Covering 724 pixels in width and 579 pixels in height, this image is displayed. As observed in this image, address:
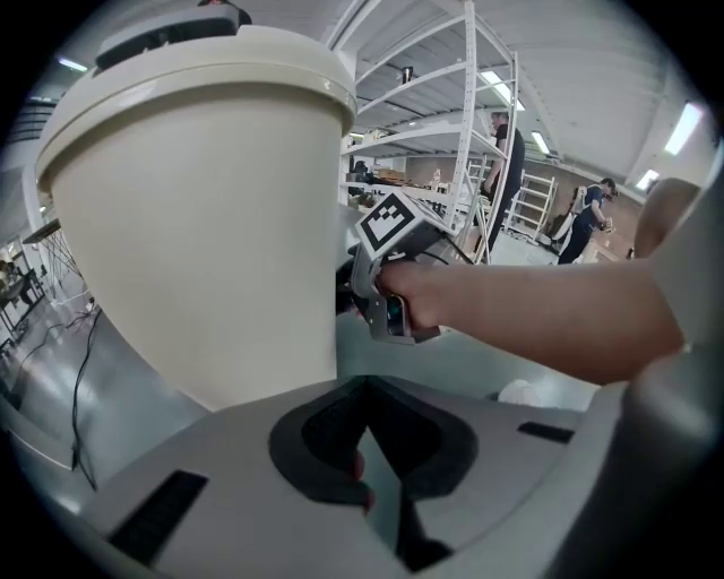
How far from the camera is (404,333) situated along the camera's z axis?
172mm

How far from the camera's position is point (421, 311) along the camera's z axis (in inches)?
6.55

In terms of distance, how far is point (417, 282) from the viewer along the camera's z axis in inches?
6.40

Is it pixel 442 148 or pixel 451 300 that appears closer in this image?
pixel 451 300

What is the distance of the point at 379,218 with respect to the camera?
0.171 metres

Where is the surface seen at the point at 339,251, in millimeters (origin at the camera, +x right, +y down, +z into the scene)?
(-126, -209, 878)

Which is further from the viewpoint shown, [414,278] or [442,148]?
[442,148]

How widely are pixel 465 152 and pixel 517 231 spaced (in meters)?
5.236

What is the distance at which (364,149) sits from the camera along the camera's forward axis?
61.45 inches

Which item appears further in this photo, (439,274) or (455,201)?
(455,201)

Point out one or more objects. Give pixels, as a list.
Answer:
- shelving (468, 123)

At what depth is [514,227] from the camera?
394.7 cm

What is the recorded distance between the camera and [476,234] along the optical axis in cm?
122.9

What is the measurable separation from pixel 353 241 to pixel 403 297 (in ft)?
2.919

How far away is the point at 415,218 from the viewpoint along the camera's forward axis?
142 millimetres

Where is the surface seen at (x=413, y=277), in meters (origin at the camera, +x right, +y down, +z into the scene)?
(0.049, -0.014, 0.165)

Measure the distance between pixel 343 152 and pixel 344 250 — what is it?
6.292 ft

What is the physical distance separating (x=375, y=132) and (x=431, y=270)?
6.712ft
